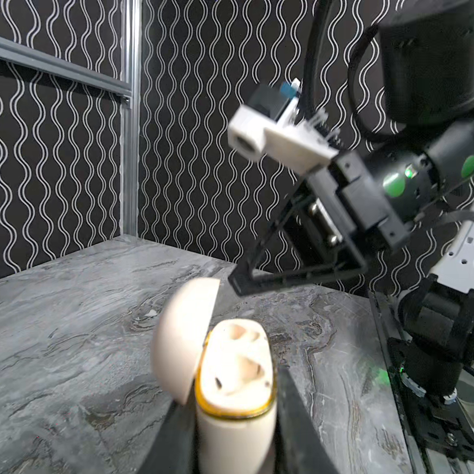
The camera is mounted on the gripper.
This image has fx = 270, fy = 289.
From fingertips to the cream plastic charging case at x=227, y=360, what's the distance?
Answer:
roughly 2.7 centimetres
